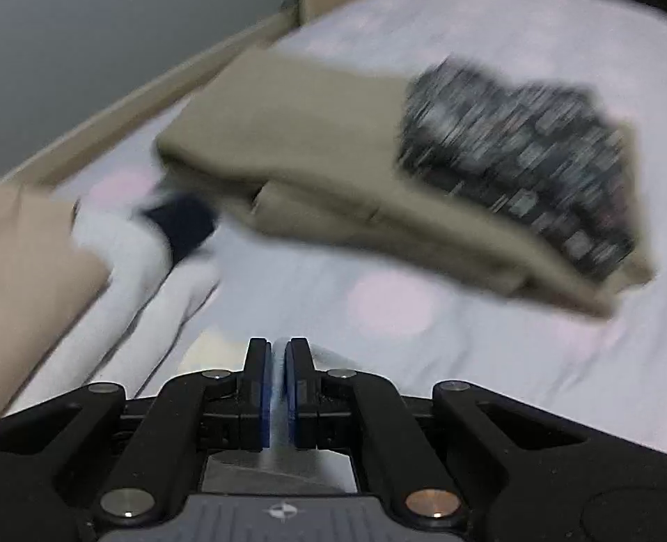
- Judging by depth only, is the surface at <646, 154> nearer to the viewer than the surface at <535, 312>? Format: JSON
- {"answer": false}
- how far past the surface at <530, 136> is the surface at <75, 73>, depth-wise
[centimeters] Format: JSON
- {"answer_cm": 74.7}
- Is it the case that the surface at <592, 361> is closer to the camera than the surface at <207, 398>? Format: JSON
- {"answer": false}
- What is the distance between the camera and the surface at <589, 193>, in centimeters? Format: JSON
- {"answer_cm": 40.4}
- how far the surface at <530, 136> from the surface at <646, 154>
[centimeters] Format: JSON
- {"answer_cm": 32.2}
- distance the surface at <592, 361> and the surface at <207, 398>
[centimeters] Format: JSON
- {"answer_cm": 38.5}
